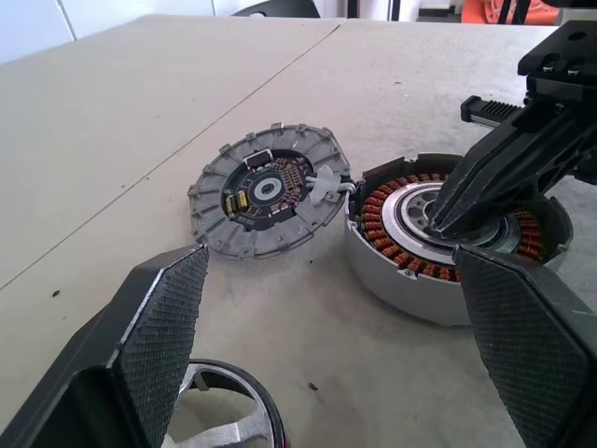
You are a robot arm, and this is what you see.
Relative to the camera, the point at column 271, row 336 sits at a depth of 15cm.
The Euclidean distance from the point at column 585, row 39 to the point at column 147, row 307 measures 18cm.
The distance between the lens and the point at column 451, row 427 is 12cm.
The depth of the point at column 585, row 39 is 14cm.
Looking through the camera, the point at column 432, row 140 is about 27cm away.
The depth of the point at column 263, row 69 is 41cm.
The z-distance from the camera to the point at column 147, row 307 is 7cm.
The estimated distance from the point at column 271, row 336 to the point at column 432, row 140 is 19cm.
